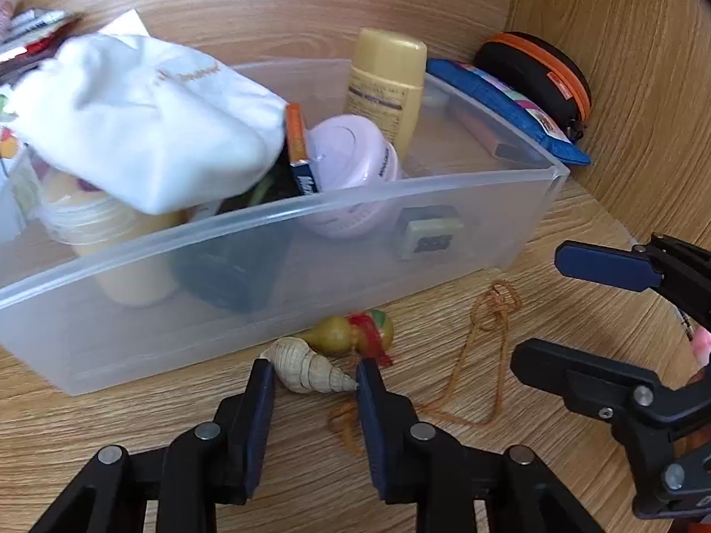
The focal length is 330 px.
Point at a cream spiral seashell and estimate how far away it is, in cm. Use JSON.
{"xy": [309, 369], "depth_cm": 12.0}
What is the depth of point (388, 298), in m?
0.156
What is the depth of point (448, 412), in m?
0.127
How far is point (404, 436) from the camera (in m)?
0.077
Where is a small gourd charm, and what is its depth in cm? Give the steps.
Pixel: (355, 334)
Endpoints: (313, 326), (393, 340)
Apparent size = √((393 - 313)² + (340 - 326)²) = 81 px
Actual size ≈ 3.4 cm
Depth = focal length · actual size / apparent size = 330 · 3.4 / 81 = 13.9 cm
